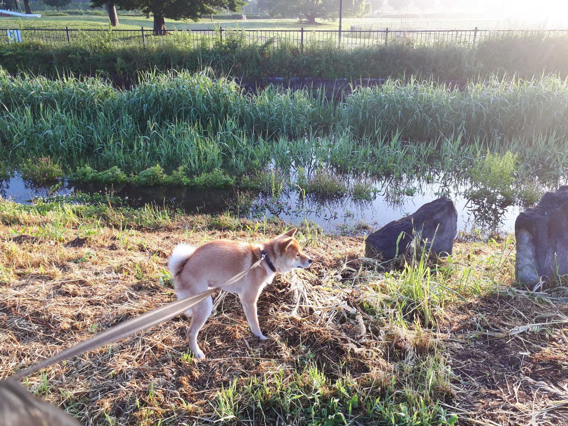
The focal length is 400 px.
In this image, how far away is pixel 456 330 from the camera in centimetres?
339

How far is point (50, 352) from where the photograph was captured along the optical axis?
3.00 m

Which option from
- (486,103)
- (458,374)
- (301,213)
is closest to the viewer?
(458,374)

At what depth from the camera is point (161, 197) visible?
7719mm

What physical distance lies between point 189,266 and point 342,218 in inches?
169

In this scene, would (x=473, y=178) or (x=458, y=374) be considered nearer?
(x=458, y=374)

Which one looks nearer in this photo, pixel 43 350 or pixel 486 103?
pixel 43 350

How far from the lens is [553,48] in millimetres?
16484

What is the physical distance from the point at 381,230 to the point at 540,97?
25.2 feet

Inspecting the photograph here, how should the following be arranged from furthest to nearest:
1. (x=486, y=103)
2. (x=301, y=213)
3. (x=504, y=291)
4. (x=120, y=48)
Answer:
(x=120, y=48), (x=486, y=103), (x=301, y=213), (x=504, y=291)

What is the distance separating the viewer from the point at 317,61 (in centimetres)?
1669

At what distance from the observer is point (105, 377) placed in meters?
2.80

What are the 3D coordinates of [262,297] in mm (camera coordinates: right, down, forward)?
(-202, 792, 3760)

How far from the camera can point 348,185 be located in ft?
26.6

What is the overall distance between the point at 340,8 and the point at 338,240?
24.9 m

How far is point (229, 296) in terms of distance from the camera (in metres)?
3.80

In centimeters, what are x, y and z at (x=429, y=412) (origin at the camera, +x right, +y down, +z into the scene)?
(94, 129, 259)

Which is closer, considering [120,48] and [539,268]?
[539,268]

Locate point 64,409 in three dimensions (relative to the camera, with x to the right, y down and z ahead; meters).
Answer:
(-1.39, 1.24, 2.54)

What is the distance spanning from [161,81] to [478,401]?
33.5 ft

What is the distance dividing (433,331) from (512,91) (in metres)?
8.93

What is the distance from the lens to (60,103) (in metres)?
10.3

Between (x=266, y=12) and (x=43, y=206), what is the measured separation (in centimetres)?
6108
